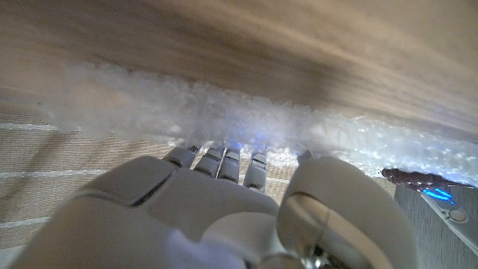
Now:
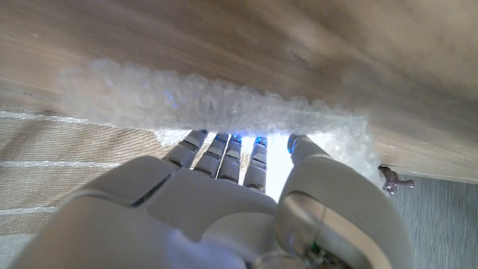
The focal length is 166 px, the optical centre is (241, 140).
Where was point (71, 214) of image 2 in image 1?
on the gripper
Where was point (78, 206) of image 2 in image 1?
on the gripper
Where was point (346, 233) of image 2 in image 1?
moved
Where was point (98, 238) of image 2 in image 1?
on the gripper
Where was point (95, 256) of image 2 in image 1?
on the gripper
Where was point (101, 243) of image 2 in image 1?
on the gripper
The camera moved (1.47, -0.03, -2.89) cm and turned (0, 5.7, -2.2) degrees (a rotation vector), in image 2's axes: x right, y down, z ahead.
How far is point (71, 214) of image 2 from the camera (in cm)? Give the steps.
Match in image 1: it moves with the camera, so can't triangulate
Estimated depth ≈ 4.9 cm
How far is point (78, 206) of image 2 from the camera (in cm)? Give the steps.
Match in image 1: it moves with the camera, so can't triangulate
Estimated depth ≈ 5.0 cm
